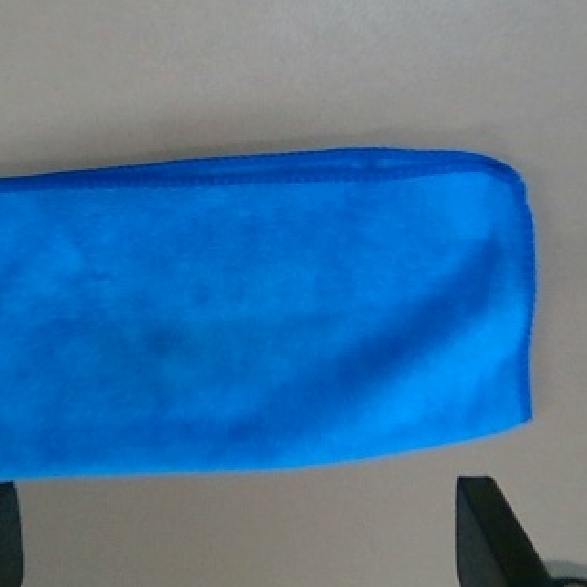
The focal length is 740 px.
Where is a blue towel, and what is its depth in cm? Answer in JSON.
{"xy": [280, 310], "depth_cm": 34.4}
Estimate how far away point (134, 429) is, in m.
0.356
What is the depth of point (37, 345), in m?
0.348
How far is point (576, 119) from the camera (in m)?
0.329
